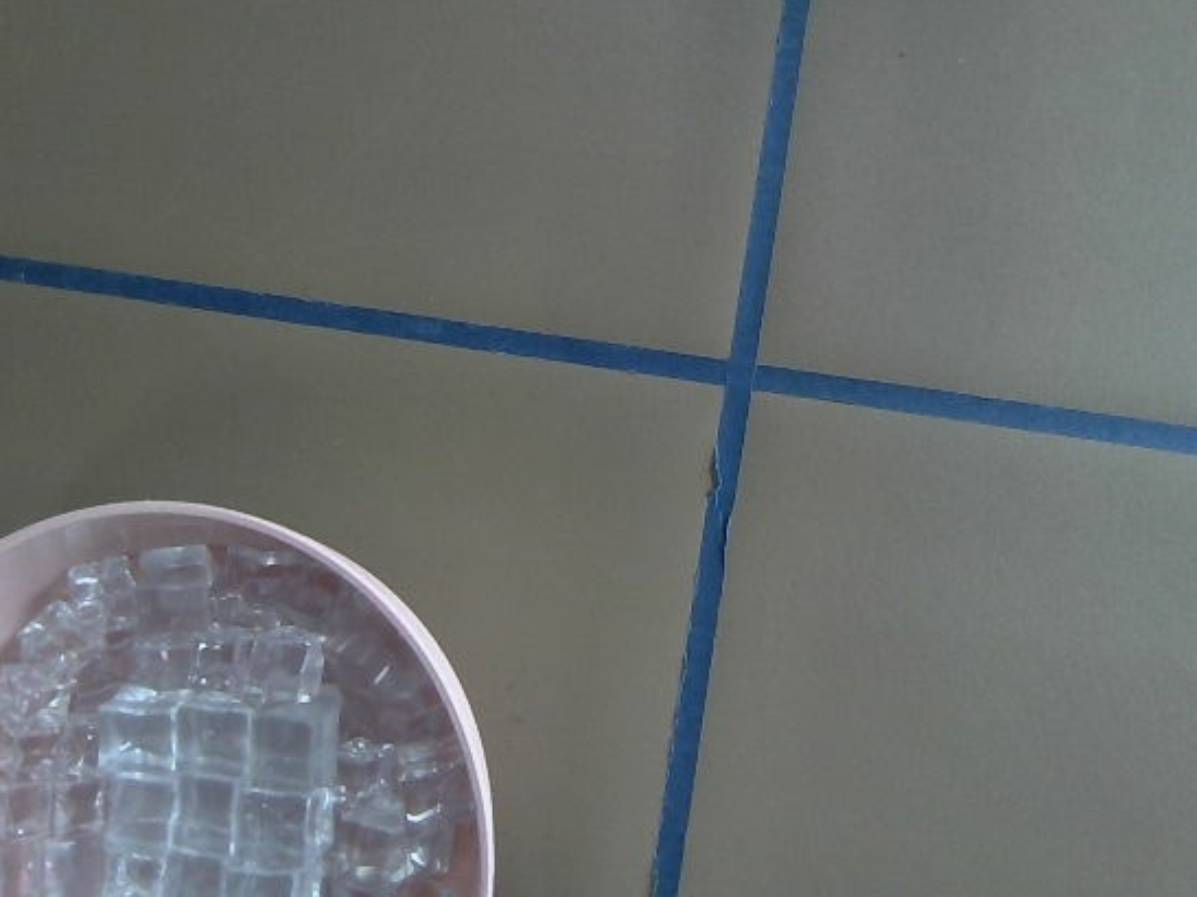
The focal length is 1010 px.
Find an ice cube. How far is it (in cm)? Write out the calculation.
Position in the image: (298, 731)
Opposite edges: (252, 738), (338, 738)
Size in pixels = 338 − 252 = 86 px
Actual size ≈ 2.7 cm
Distance = focal length × actual size ÷ size in pixels = 1010 × 2.7 ÷ 86 = 31.7 cm
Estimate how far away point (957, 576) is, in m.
0.38
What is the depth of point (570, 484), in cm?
38.6
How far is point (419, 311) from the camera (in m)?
0.40
